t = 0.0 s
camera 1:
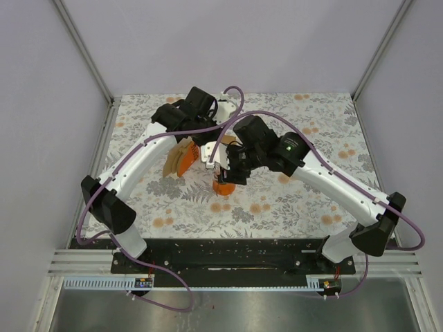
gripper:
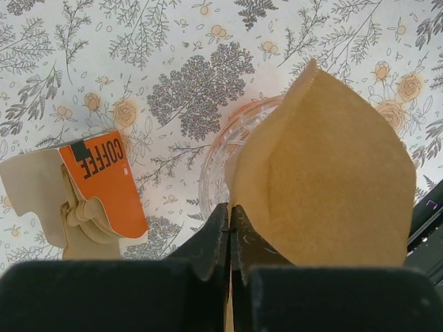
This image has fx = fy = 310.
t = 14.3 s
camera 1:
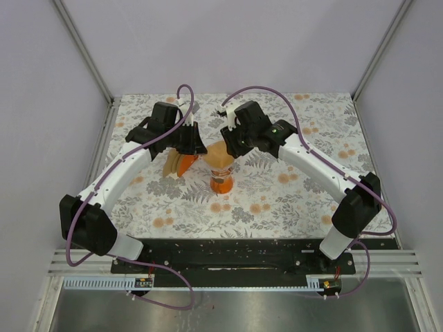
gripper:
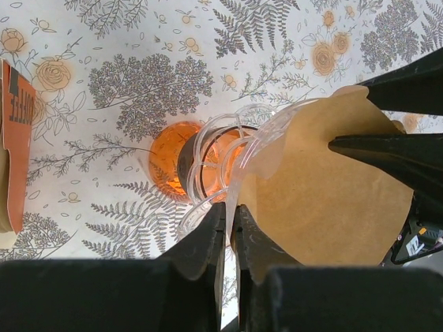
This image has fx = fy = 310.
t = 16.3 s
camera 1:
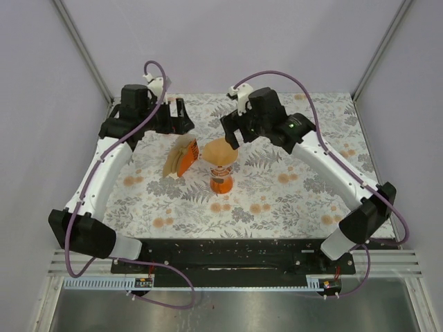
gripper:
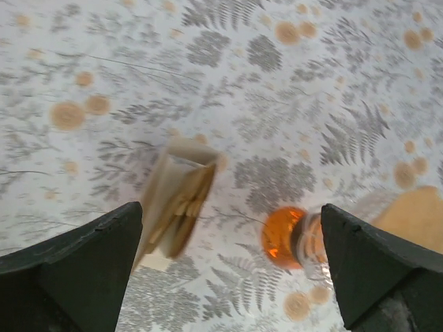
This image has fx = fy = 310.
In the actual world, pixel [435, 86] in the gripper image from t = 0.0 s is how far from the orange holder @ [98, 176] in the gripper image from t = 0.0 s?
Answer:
38 cm
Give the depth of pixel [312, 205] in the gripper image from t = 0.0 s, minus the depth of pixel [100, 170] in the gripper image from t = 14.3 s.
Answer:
-18 cm
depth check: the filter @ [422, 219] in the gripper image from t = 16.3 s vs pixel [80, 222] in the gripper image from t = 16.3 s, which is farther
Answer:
pixel [80, 222] in the gripper image from t = 16.3 s
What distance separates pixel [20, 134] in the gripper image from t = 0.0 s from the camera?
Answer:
38 cm
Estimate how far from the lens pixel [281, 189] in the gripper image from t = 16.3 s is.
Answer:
46 cm
